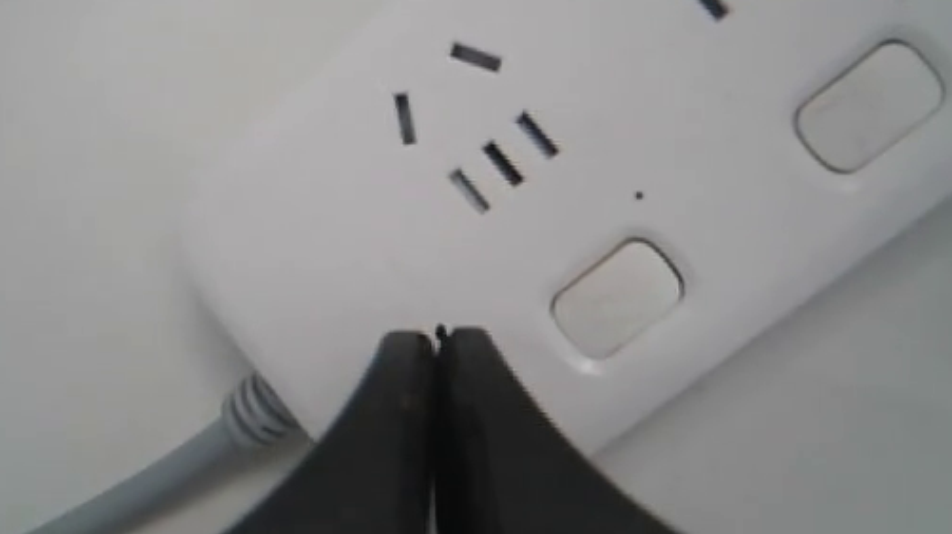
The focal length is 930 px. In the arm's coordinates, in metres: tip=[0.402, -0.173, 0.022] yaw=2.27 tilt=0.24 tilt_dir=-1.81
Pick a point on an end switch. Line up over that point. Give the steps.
End switch: at (618, 299)
Spot straight below the gripper: (471, 337)
Offset right in the picture ≈ 0.023 m
Offset up in the picture ≈ 0.015 m
Picture right, in the arm's axes = (cos(yaw), sin(yaw)) = (cos(2.27), sin(2.27)) = (-0.644, 0.765)
Picture up, in the arm's axes = (-sin(yaw), cos(yaw)) = (-0.765, -0.644)
Move = offset right × picture right + offset up × picture up = 0.023 × (-0.644, 0.765) + 0.015 × (-0.765, -0.644) = (-0.026, 0.008) m
Goal = tip + move = (0.402, -0.173) + (-0.026, 0.008) = (0.376, -0.165) m
Distance to move = √((-0.026)² + 0.008²) = 0.027 m
Lined up to begin with (within 0.02 m)? 0.027 ≥ 0.02, so no
